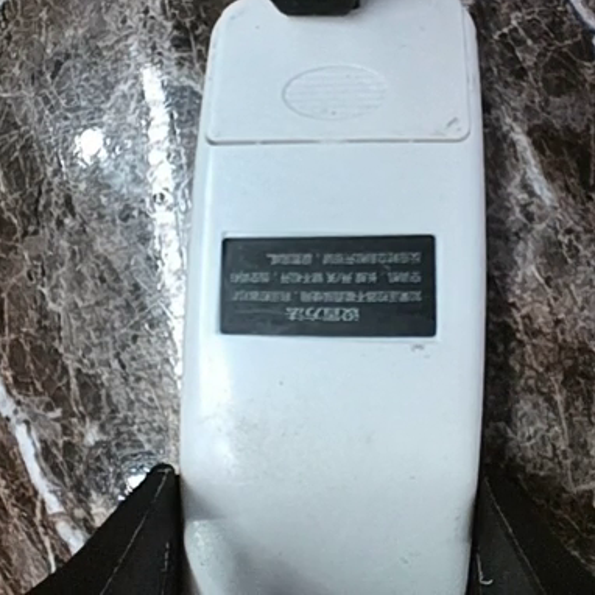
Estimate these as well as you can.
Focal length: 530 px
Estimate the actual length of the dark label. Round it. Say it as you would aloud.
Four centimetres.
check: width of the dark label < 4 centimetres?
Yes.
